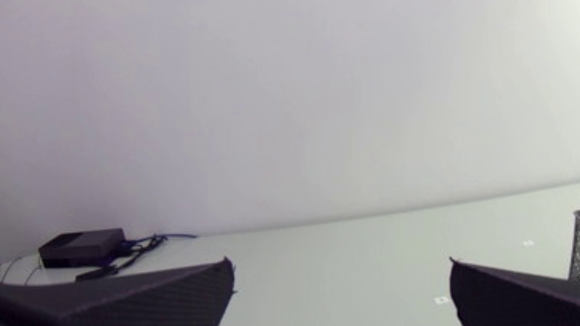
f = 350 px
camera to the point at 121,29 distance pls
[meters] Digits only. 0.754
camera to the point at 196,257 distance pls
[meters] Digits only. 0.703
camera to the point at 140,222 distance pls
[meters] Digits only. 0.843
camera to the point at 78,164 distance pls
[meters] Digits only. 0.829
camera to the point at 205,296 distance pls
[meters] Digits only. 0.087
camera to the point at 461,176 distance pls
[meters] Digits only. 0.757
